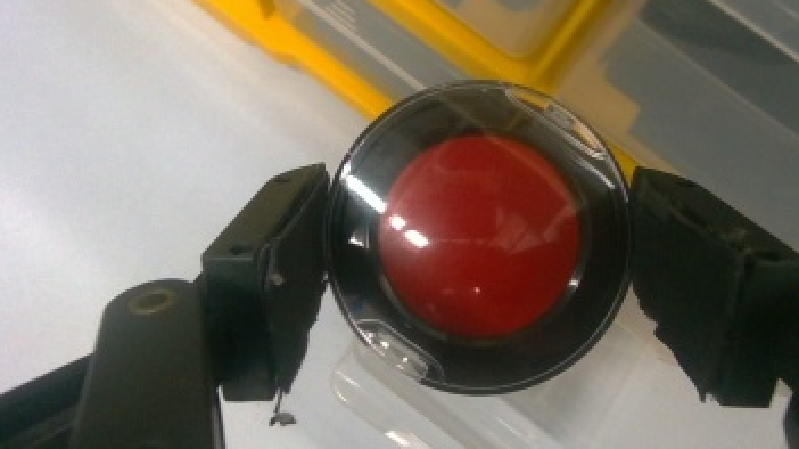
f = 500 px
Measured across, the little round red-centred disc at (x=479, y=245) comes to 3 centimeters.
